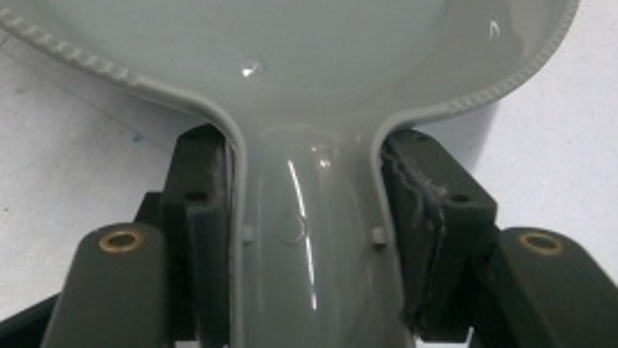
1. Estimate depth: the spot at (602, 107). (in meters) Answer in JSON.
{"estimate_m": 0.188}
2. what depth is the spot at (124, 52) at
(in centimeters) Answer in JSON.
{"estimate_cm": 12.4}
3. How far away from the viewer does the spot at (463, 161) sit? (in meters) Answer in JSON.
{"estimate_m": 0.162}
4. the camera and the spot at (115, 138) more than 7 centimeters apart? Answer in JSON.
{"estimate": true}
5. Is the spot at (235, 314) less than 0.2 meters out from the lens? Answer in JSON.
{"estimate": true}
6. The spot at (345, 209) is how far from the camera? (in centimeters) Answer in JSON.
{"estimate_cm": 9.9}
